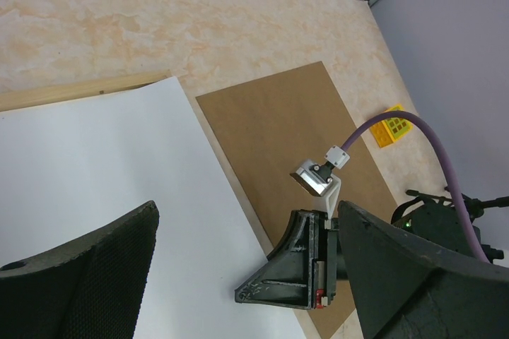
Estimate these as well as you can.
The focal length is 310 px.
1. Is the brown board at pixel (x=279, y=118) left or right of the gripper, and by how much? In metres, please. Roughly is fine.
right by 0.05
2. Is the white sheet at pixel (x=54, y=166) left or right of the gripper, and by how much? In metres, please. Roughly is fine.
left by 0.21
3. What is the forward (approach-axis) distance from the jaw tips to the brown board at pixel (x=279, y=118)? In metres, please. Roughly is fine. Just the number.
0.32
4. how far in front of the tool tip is the white sheet, along the approach
In metres, please. Roughly is fine. Just the number.
0.13
